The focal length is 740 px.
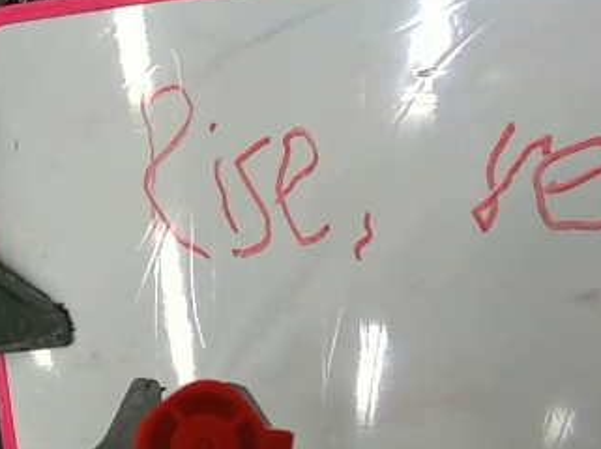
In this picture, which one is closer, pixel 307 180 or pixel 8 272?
pixel 307 180

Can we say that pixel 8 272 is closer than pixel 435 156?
No

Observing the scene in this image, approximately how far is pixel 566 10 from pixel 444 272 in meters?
0.08

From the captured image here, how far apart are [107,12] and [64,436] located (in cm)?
15.5

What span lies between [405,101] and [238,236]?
66mm

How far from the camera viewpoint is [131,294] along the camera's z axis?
9.94 inches

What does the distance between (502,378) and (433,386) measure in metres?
0.02

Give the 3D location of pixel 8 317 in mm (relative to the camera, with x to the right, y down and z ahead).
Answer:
(-106, 33, 254)

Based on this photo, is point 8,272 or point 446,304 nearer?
point 446,304

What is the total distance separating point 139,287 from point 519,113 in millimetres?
132

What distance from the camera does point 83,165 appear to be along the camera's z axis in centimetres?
25.1

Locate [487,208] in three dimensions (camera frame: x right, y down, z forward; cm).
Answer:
(5.3, -0.4, 22.1)

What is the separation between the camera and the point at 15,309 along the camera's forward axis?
0.831ft

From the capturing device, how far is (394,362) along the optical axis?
9.13 inches

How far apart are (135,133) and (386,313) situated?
101 mm

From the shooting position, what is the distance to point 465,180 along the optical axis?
0.729ft

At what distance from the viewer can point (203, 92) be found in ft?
0.78

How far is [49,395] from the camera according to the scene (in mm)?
266

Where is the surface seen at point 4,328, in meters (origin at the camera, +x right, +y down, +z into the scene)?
(-0.108, 0.037, 0.254)

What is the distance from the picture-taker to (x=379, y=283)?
231mm

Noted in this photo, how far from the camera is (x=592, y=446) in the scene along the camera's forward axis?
0.721 feet
